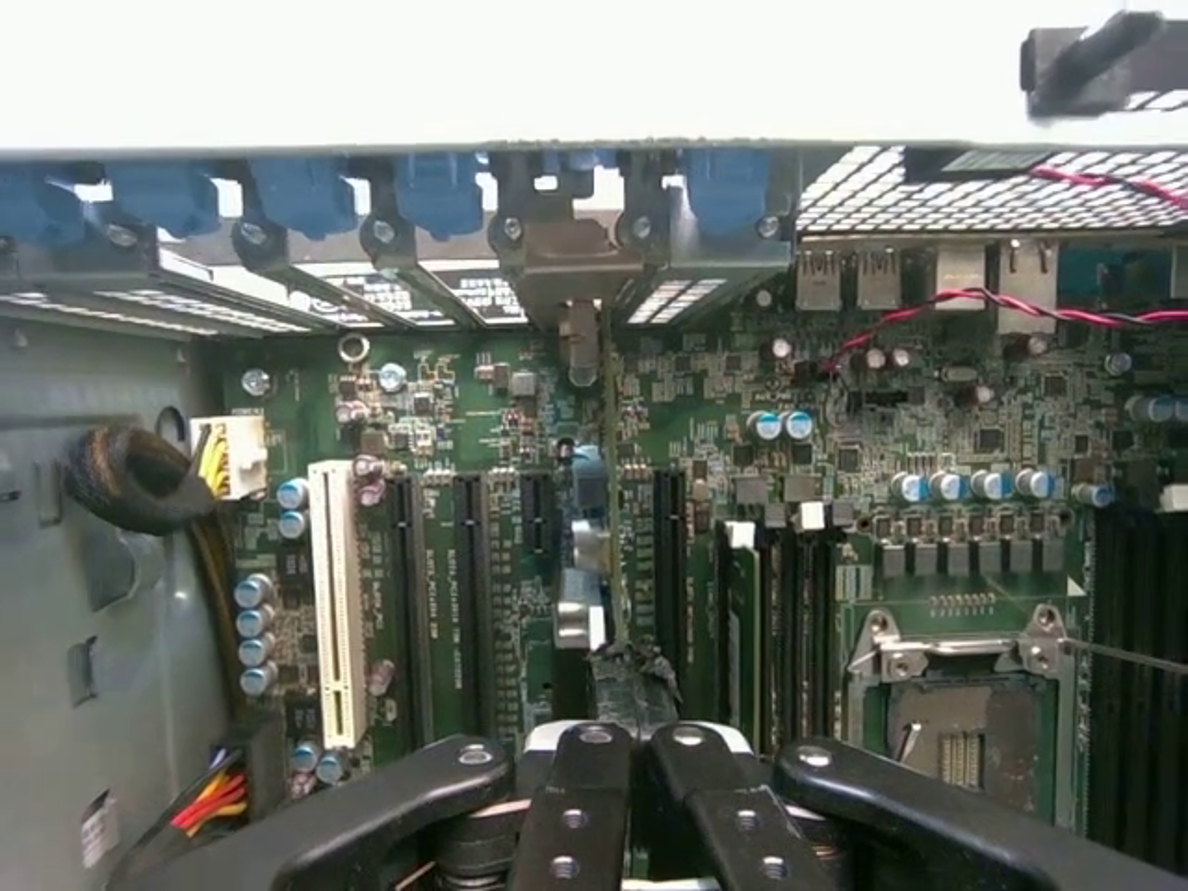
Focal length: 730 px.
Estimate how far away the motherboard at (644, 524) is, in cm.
23.4
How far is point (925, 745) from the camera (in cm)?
23.7
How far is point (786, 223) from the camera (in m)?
0.118
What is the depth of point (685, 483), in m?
0.224
